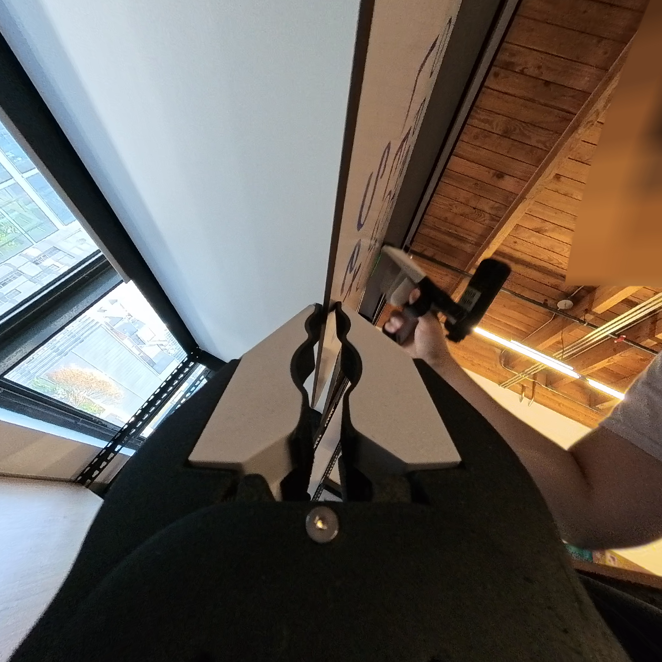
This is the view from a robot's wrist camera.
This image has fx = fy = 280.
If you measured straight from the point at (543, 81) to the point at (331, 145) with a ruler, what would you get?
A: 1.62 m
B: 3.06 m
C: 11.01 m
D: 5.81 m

B

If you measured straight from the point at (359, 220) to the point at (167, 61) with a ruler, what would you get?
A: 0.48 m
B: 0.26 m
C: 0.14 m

B

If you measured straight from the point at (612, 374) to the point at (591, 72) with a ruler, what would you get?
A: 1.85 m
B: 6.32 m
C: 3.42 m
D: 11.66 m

C

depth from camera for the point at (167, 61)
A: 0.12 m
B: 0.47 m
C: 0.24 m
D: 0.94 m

C

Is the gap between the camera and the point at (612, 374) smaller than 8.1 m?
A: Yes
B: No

A

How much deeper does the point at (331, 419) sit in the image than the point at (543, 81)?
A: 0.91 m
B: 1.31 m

B

